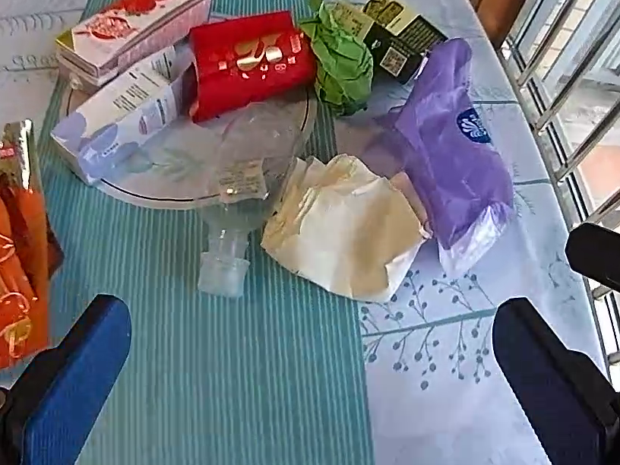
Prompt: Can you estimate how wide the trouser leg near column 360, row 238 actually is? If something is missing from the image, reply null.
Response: null

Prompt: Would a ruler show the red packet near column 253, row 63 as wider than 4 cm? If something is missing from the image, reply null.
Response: yes

